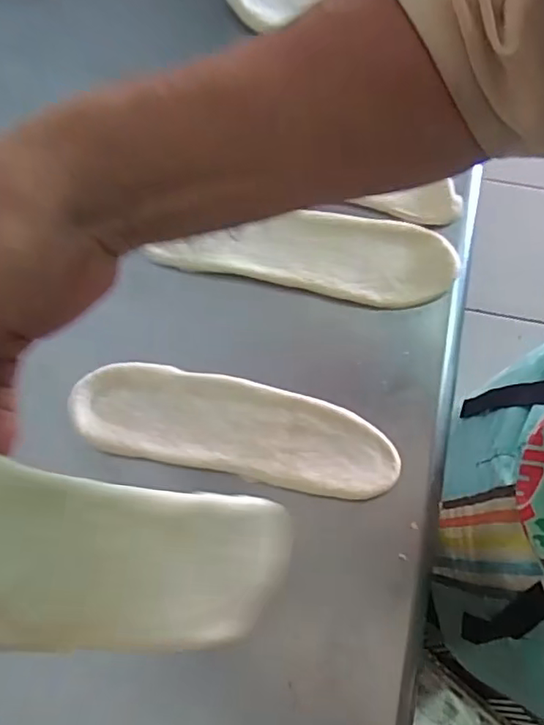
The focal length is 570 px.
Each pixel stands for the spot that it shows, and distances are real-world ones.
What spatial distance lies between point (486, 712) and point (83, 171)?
1226 millimetres

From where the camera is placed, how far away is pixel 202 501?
0.942ft

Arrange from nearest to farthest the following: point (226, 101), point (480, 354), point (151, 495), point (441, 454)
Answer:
1. point (226, 101)
2. point (151, 495)
3. point (441, 454)
4. point (480, 354)

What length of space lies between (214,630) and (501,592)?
29.2 centimetres

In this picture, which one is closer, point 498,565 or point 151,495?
point 151,495

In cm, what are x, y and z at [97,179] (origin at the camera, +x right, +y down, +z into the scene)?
(-6.2, -6.5, 21.0)

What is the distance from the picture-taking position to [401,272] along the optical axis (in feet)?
1.513

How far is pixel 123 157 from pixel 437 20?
133mm

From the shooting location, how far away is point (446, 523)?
2.053 feet

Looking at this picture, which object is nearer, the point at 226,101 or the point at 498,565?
the point at 226,101

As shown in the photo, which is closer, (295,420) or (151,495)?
(151,495)

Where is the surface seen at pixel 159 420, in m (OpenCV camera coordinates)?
(-0.083, 0.044, 0.430)

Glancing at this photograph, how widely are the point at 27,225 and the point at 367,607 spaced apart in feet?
2.246

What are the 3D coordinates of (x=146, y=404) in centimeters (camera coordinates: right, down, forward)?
(-9.3, 3.2, 43.3)

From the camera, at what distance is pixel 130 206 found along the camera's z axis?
22.1cm

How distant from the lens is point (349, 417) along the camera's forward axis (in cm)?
41.4

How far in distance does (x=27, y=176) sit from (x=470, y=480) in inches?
20.31

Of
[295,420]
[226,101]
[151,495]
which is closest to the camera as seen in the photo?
[226,101]

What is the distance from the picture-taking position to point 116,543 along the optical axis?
0.839 ft

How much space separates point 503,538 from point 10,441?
0.399 metres

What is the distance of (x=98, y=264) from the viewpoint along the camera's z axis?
23.4 cm

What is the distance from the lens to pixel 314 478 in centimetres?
40.1

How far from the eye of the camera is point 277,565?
1.051 ft
